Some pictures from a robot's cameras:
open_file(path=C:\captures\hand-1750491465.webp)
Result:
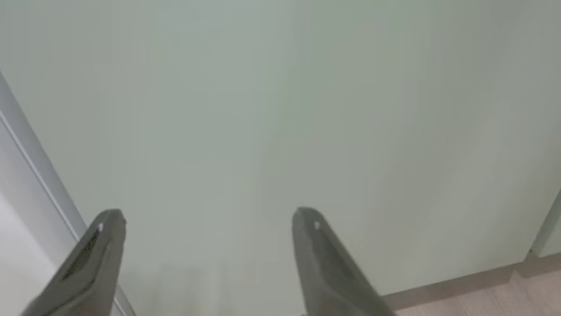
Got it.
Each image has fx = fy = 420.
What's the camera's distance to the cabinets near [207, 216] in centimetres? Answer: 33.2
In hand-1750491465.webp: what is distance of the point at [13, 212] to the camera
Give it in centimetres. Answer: 26.3
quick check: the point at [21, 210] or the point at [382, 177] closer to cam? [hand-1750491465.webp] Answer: point at [21, 210]
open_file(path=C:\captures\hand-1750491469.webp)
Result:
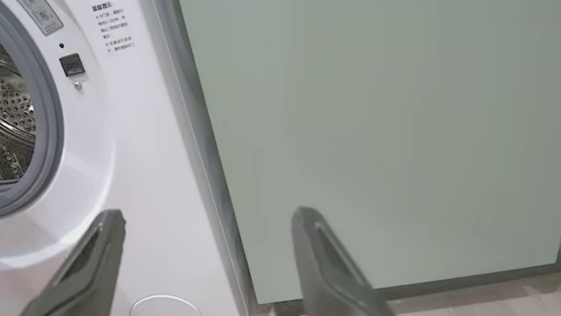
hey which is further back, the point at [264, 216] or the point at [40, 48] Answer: point at [264, 216]
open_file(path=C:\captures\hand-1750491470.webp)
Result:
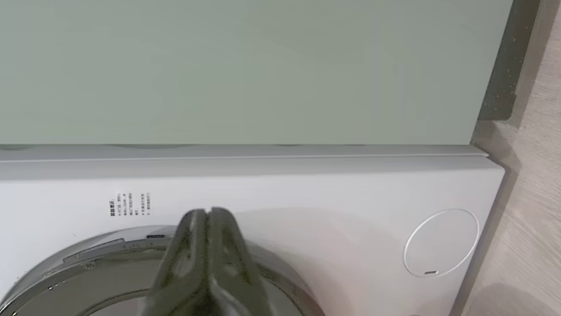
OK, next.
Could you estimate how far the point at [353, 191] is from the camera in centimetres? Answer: 56.1
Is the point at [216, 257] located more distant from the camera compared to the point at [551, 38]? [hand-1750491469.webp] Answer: Yes.
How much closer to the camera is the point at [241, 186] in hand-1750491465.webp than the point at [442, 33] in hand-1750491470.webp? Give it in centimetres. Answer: 20.7
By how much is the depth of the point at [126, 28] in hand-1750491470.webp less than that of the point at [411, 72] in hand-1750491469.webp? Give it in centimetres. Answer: 6.8
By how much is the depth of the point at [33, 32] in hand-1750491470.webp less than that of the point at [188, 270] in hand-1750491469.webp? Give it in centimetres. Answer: 18.4
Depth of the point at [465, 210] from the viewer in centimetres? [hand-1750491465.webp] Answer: 42.0
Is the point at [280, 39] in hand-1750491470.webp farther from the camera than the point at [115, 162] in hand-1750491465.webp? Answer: Yes.
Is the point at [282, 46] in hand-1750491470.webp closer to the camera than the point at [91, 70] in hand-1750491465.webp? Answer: No.
